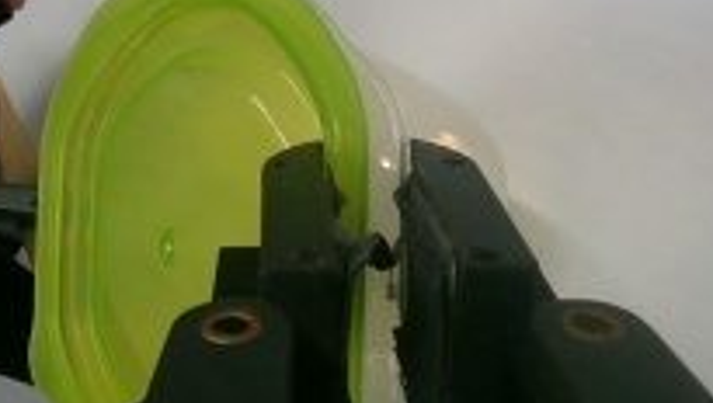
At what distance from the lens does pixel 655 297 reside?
0.517ft

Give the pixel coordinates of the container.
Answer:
[168,182]

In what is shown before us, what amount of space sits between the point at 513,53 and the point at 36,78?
0.905ft

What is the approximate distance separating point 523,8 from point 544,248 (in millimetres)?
66

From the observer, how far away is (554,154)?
0.595ft

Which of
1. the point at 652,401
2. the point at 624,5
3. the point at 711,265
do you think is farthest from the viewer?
the point at 624,5

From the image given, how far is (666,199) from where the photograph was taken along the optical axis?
163 millimetres

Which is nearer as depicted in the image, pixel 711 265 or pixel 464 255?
pixel 464 255

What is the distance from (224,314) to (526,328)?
3.0cm

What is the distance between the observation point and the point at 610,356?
0.07 meters

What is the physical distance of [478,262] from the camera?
0.08m

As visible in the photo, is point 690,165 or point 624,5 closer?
point 690,165

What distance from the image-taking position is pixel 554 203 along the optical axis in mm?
177

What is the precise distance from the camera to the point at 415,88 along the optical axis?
8.45 inches

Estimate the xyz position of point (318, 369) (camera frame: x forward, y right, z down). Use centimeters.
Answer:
(8.0, -0.4, 1.8)

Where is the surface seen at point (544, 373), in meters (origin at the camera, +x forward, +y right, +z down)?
(0.070, 0.017, 0.015)

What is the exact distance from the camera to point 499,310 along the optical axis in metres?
0.08
